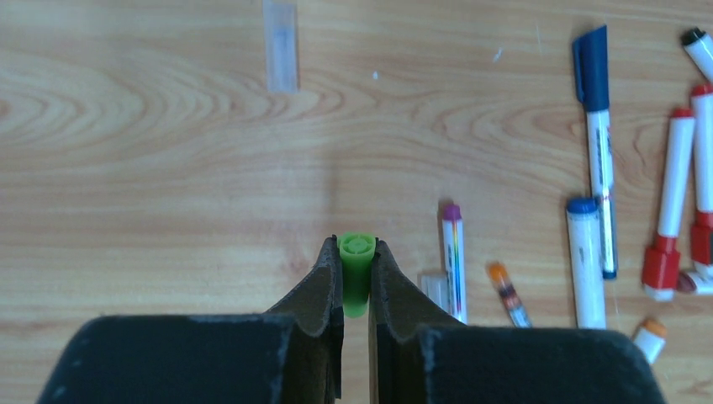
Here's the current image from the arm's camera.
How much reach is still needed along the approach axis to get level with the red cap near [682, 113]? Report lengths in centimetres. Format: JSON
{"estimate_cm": 8.1}

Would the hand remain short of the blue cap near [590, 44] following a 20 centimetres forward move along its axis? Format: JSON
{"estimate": false}

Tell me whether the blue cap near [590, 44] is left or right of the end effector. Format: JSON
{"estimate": "right"}

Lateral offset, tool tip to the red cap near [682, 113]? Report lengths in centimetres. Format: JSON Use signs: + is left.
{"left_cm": -17.3}

